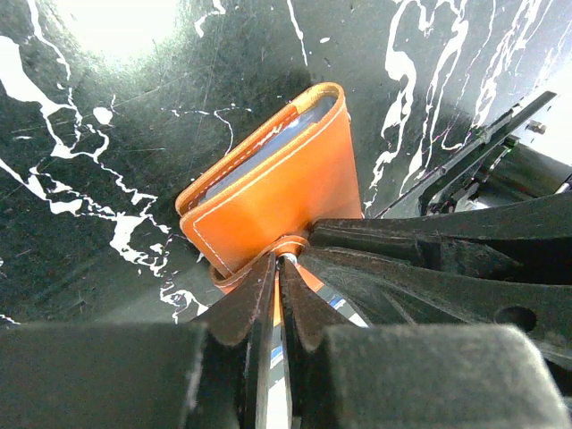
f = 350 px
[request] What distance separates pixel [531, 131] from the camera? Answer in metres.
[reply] 0.348 m
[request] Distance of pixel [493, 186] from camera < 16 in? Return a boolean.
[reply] True
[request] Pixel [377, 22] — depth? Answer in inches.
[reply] 5.4 in
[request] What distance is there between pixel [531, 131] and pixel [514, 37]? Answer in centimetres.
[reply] 16.7 cm
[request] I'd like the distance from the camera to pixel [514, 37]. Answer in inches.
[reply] 8.7 in
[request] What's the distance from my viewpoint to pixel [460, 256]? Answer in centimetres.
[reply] 12.1 cm
